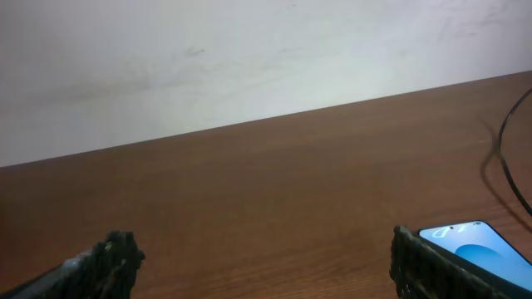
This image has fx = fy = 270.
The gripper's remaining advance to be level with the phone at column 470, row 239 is 13.3 cm.
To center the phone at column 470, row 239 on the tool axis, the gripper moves 20.7 cm right and 12.8 cm down.
